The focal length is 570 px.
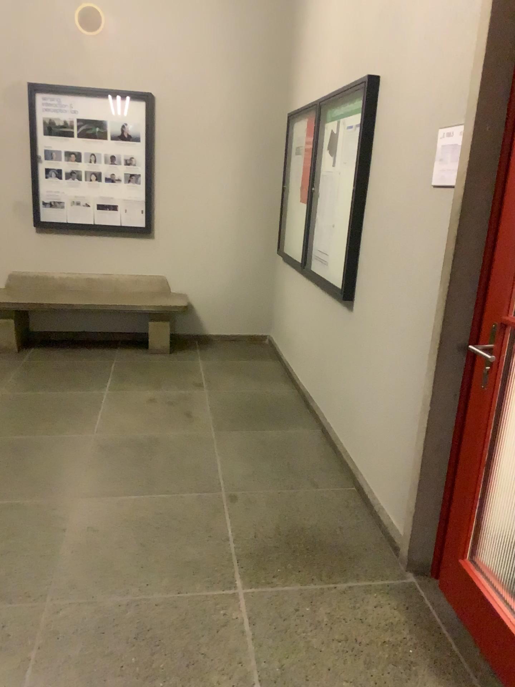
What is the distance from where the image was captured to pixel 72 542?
7.64 feet

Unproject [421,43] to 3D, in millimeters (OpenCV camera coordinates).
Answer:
(665, -1182, 2289)

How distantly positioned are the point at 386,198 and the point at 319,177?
122 cm

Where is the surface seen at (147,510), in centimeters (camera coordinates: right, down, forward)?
(-50, 79, 258)

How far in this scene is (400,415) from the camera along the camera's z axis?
2.47 meters

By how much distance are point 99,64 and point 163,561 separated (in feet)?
13.3

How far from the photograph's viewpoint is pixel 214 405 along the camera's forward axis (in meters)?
3.78

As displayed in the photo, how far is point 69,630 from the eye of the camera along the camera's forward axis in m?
1.89

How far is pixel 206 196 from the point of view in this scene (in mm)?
4949

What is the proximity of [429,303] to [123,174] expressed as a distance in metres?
3.40

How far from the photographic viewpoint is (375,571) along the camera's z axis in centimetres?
226

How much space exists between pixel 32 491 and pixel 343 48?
116 inches

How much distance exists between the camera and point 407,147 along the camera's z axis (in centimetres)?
242

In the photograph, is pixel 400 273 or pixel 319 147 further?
pixel 319 147

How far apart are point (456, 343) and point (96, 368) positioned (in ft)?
9.97

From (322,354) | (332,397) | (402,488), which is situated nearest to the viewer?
(402,488)

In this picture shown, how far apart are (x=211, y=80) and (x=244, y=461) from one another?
10.8ft

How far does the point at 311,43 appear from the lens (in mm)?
4082

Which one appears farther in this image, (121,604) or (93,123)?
(93,123)

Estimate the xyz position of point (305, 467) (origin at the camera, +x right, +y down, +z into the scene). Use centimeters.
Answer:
(27, 71, 306)

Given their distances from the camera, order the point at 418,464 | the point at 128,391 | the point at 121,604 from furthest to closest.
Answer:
the point at 128,391, the point at 418,464, the point at 121,604

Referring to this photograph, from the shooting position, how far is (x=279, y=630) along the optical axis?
1.94m

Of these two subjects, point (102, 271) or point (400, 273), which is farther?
point (102, 271)
